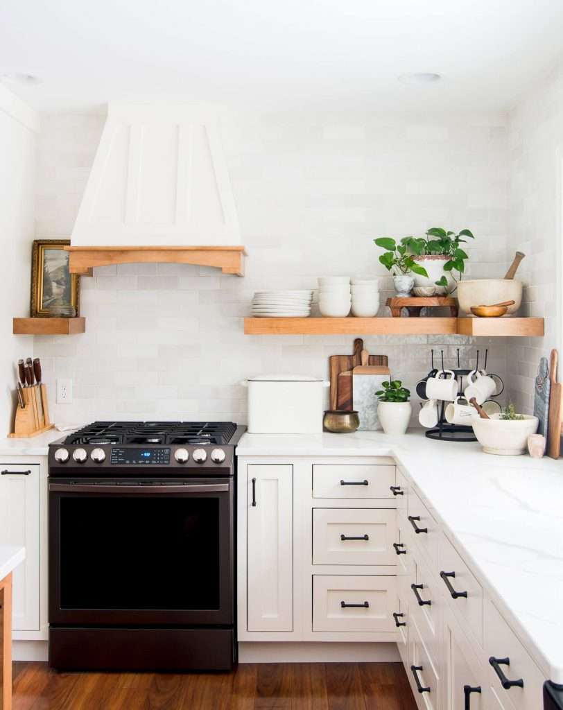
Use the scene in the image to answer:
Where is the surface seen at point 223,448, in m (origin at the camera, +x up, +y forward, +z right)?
(-0.40, 3.06, -0.25)

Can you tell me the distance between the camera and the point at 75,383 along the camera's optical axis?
12.2ft

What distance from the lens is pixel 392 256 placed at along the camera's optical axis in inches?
135

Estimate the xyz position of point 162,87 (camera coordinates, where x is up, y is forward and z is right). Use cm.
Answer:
(122, 326, -54)

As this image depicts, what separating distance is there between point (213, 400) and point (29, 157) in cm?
154

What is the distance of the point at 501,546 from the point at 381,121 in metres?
2.52

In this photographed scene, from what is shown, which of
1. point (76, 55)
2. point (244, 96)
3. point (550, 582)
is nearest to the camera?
point (550, 582)

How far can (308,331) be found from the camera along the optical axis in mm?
3441

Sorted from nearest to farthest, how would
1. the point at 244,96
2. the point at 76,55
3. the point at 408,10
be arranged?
1. the point at 408,10
2. the point at 76,55
3. the point at 244,96

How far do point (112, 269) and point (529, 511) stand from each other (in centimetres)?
244

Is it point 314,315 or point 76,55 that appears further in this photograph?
point 314,315

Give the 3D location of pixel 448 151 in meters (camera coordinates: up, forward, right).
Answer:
(1.05, 3.68, 0.86)

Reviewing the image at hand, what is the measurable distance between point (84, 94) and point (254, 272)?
117cm

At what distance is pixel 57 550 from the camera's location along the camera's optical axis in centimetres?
308

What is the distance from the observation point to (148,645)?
10.0 feet

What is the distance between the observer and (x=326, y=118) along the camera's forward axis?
12.1ft

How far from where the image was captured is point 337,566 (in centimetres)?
313

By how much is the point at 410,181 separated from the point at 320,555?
6.32 ft

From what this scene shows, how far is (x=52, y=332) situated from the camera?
3.49m

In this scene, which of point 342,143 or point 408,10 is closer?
point 408,10

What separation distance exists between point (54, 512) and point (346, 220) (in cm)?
200

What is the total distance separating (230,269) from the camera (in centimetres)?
335
